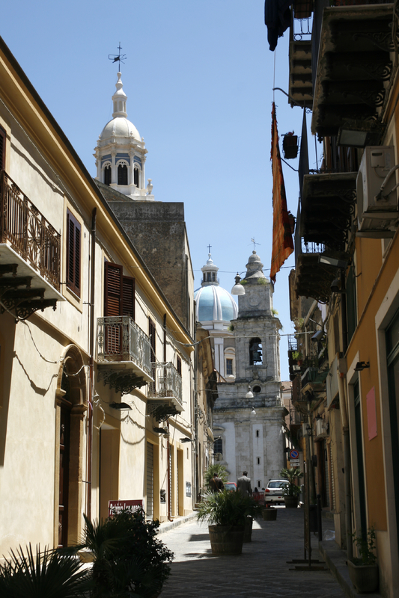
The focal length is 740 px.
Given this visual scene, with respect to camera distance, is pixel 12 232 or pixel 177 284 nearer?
pixel 12 232

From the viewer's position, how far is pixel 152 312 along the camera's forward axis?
2119cm

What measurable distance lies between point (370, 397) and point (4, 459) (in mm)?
4552

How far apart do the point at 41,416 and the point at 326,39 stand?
6580 millimetres

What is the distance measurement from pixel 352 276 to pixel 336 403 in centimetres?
494

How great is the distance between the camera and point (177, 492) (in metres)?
27.5

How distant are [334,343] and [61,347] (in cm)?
621

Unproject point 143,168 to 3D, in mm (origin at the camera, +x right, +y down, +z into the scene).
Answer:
(-3558, -8278, 46594)

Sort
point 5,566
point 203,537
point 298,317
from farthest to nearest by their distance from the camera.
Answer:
point 298,317 → point 203,537 → point 5,566

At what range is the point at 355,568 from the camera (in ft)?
26.3

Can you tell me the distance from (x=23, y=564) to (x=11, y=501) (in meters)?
5.03

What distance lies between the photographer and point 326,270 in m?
13.5

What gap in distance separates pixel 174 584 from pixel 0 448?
2.96 meters

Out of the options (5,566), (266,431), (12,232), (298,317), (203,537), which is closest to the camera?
(5,566)

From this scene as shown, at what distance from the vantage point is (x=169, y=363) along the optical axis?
69.3 feet

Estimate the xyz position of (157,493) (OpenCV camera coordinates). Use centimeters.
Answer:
(-125, 584, 2200)

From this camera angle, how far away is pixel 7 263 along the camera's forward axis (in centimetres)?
827

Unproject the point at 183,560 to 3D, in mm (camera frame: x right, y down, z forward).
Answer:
(-288, 4570, 12844)

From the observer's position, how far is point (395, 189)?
631 cm

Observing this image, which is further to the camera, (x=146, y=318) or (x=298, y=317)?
(x=298, y=317)

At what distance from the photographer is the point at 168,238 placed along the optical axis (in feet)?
98.4

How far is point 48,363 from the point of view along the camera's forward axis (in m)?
11.1

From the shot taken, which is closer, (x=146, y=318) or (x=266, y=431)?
(x=146, y=318)
